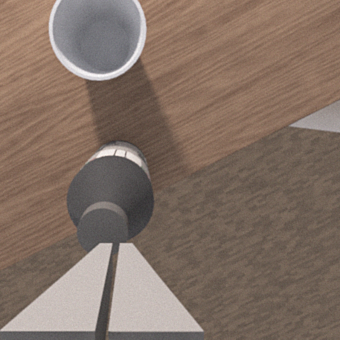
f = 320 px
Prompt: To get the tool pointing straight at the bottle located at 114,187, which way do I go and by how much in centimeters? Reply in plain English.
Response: About 0.4cm to the left and 2.6cm up.

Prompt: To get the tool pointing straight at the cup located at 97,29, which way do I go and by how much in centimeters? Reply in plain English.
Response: About 3.1cm to the left and 16.1cm up.

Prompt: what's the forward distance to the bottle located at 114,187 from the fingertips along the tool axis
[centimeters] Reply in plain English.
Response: Around 4.7cm forward.

